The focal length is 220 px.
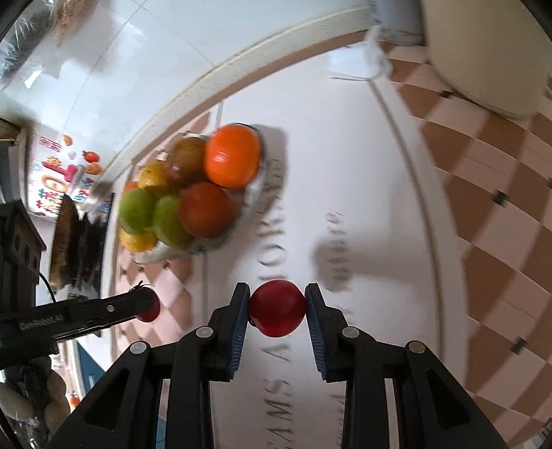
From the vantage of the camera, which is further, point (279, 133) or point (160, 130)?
point (160, 130)

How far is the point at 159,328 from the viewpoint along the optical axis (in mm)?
262

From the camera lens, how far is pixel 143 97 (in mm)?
338

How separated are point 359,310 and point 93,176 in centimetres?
79.6

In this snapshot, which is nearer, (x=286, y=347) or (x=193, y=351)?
(x=193, y=351)

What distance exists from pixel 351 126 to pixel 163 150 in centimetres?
36.6

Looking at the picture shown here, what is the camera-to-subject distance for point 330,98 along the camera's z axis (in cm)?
22.1

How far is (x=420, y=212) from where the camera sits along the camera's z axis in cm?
14.7

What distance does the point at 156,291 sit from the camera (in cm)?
28.2

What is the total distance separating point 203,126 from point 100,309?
0.321 metres

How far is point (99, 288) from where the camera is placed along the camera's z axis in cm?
42.5

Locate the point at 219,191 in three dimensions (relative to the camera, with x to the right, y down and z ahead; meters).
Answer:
(-0.052, -0.030, 0.199)

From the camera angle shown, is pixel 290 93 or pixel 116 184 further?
pixel 116 184

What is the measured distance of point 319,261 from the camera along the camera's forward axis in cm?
17.9

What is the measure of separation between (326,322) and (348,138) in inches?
6.94

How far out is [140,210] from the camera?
0.227m

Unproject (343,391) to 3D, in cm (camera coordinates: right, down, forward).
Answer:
(5.4, 13.1, 13.5)

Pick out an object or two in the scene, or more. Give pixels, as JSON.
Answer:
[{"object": "white wall", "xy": [133, 58]}]
